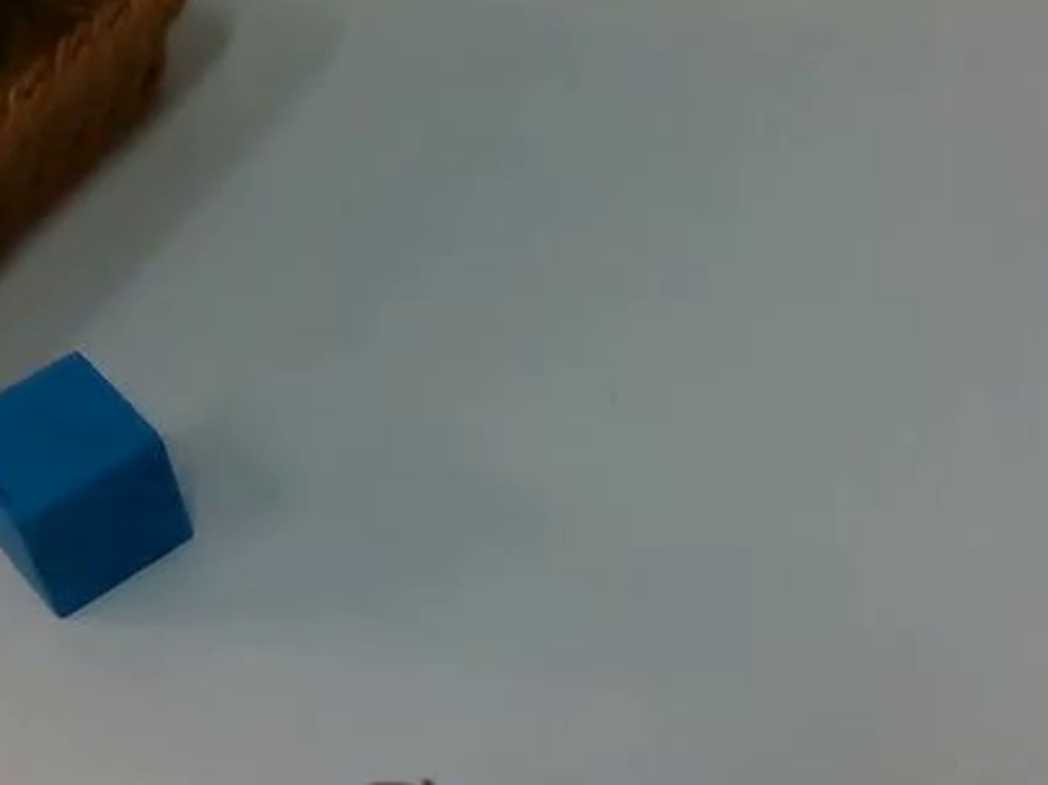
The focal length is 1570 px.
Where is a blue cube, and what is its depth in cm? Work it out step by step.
Pixel: (68, 484)
Edge pixels: (14, 386), (131, 577)
Size in pixels = sqrt((131 - 14)^2 + (577 - 386)^2) = 224 px
True size: about 6.8 cm
Depth = focal length * true size / size in pixels = 1570 * 6.8 / 224 = 47.7 cm
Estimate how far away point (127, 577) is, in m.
0.488
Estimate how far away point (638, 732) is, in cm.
44.4
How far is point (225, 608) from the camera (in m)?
0.480
